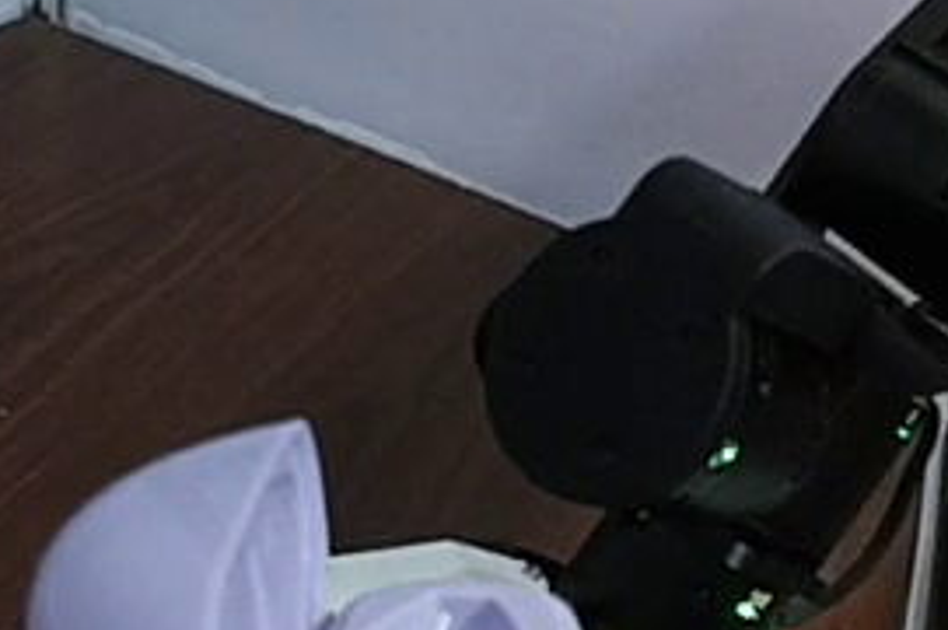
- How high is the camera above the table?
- The camera is 36.2 cm above the table.
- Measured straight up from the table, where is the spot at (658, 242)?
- Relative to the table, the height of the spot at (658, 242) is 25.4 cm.
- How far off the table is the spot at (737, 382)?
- Relative to the table, the height of the spot at (737, 382) is 24.3 cm.
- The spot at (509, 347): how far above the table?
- Measured up from the table, the spot at (509, 347) is at 22.3 cm.
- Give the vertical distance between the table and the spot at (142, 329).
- Relative to the table, the height of the spot at (142, 329) is 0.0 cm.
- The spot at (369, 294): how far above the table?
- Measured up from the table, the spot at (369, 294) is at 0.0 cm.
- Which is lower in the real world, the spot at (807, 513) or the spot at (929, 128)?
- The one that's lower is the spot at (807, 513).
